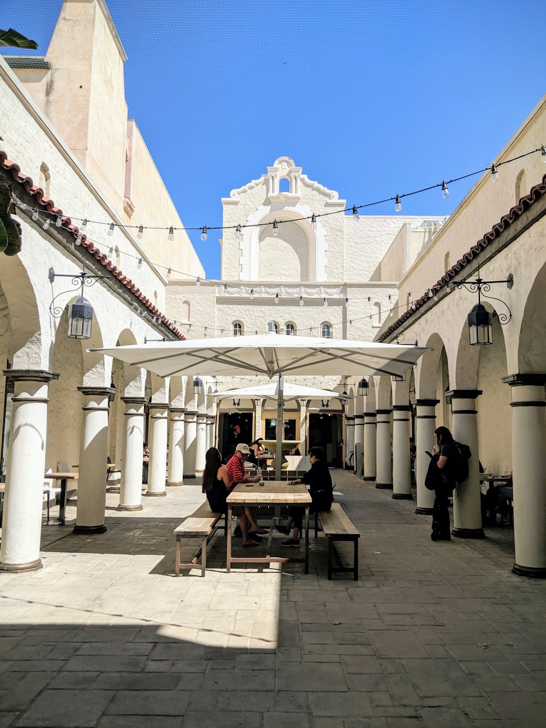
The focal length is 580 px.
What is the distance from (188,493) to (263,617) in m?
11.7

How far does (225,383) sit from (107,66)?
15.1 metres

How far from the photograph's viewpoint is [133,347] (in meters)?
8.37

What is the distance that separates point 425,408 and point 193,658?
924cm

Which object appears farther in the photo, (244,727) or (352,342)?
(352,342)

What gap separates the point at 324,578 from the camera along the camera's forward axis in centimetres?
738

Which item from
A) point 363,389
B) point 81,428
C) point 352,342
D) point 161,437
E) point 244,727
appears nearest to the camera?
point 244,727

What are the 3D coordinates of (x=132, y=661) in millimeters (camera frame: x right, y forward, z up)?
(-1144, 4707, -2425)

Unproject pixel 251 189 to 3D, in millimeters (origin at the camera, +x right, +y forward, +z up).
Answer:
(-1236, 33906, 10245)

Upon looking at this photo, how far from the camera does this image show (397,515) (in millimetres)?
12867

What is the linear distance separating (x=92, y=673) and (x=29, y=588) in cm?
274

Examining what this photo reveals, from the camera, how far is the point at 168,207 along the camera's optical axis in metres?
27.4

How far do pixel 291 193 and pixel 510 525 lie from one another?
25.7 m

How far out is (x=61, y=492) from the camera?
438 inches

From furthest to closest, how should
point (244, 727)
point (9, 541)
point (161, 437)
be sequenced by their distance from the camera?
point (161, 437), point (9, 541), point (244, 727)

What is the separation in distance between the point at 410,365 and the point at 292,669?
6167mm

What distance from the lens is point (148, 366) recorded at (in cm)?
990

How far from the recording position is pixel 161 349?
8.34 metres

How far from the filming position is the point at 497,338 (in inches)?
538

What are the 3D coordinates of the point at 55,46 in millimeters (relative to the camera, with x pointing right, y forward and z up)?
(-6530, 17344, 9544)

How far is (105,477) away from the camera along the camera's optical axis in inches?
412

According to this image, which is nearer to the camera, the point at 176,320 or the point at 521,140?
the point at 521,140

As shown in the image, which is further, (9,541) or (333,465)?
(333,465)
